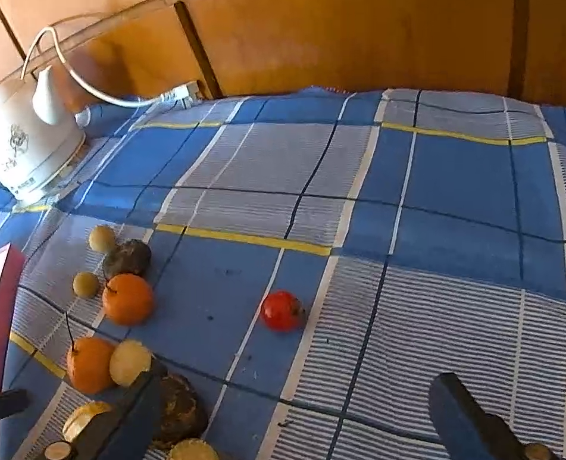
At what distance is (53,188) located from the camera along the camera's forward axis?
44.3 cm

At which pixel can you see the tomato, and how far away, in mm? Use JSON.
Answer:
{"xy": [281, 309], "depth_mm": 216}

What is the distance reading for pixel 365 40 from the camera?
0.362 metres

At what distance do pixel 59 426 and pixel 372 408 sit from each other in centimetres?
22.6

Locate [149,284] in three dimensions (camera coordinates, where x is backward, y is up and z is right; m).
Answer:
(-0.279, -0.042, -0.108)

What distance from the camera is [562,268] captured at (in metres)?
0.197

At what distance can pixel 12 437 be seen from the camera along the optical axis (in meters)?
0.187

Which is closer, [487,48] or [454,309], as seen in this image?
[454,309]

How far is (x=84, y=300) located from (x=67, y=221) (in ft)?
0.399

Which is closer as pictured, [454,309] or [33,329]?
[454,309]

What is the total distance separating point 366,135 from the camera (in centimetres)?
33.0

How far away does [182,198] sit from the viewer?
0.335 metres

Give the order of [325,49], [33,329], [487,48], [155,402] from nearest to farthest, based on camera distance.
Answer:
[155,402], [33,329], [487,48], [325,49]

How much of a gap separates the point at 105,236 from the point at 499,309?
0.322 m

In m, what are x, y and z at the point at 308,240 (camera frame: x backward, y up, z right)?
(-0.265, -0.008, 0.018)

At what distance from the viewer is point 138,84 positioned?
509mm

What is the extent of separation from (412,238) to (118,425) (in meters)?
0.217

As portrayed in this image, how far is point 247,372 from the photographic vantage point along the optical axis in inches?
8.35
